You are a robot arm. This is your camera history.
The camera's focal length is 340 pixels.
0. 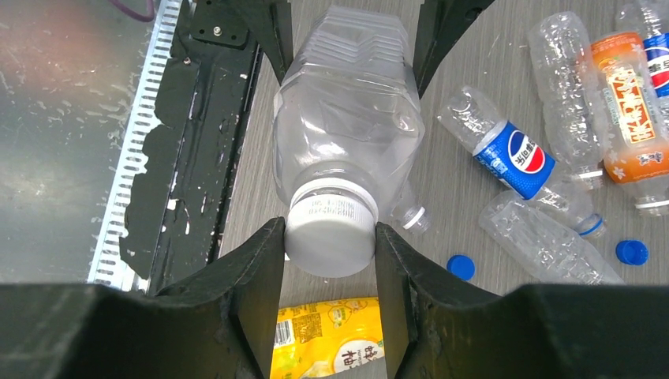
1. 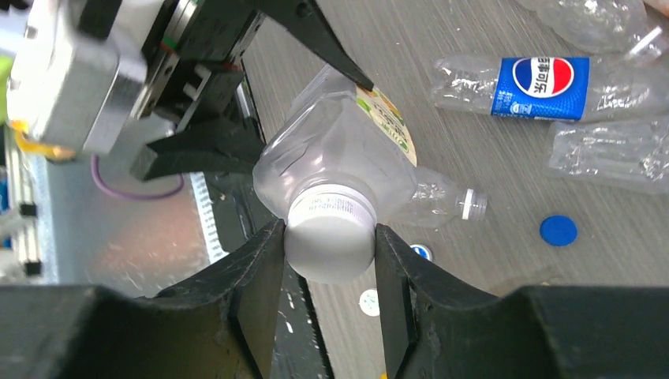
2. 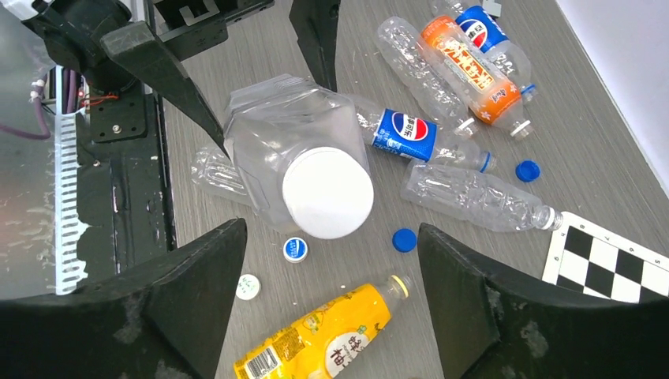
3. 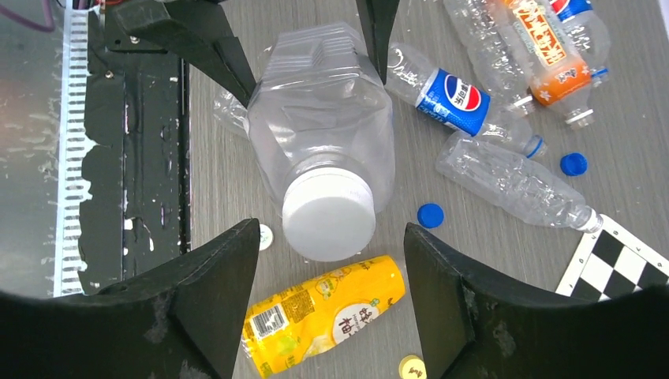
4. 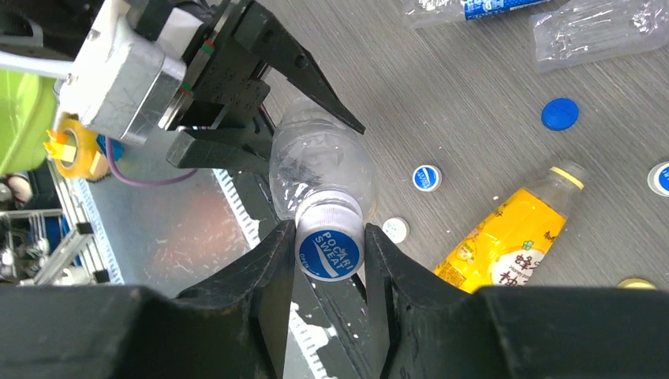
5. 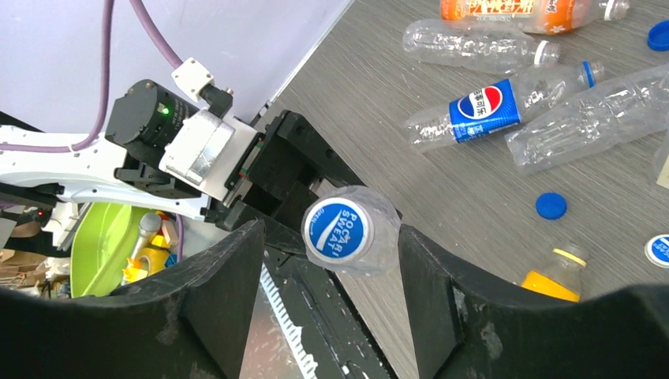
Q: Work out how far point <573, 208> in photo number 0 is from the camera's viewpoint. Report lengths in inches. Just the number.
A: 14.8
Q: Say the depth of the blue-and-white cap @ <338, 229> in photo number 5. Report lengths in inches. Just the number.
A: 5.8
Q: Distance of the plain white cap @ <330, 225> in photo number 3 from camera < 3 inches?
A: No
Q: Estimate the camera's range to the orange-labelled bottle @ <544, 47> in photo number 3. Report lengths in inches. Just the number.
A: 16.6
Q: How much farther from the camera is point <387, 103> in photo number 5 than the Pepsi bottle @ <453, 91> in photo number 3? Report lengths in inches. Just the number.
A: 6.9
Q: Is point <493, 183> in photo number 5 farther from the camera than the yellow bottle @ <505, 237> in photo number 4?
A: Yes
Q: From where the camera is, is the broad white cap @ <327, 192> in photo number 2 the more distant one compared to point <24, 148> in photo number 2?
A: No
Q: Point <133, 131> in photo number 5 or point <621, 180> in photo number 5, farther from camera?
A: point <621, 180> in photo number 5
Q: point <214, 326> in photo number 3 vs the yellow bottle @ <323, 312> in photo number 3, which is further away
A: yellow bottle @ <323, 312> in photo number 3
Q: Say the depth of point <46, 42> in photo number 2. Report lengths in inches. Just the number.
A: 14.4
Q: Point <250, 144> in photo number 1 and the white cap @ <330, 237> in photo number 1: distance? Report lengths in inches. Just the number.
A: 5.4
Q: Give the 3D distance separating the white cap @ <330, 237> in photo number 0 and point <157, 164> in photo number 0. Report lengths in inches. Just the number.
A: 13.3
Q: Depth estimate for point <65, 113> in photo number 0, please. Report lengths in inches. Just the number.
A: 15.8
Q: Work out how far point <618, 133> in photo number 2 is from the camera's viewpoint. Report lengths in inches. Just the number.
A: 21.2
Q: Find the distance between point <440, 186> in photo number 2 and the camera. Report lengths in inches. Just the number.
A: 16.9
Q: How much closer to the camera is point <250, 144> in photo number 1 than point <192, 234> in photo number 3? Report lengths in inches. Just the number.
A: 5.2
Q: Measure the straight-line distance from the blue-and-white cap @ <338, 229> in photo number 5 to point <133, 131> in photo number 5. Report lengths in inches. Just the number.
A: 7.7
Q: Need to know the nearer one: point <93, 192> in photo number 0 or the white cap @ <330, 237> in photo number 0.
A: white cap @ <330, 237> in photo number 0
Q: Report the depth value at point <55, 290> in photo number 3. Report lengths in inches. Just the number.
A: 13.9
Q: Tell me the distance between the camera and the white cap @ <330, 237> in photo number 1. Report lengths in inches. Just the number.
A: 5.5
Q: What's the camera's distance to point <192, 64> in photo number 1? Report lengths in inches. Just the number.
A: 7.8
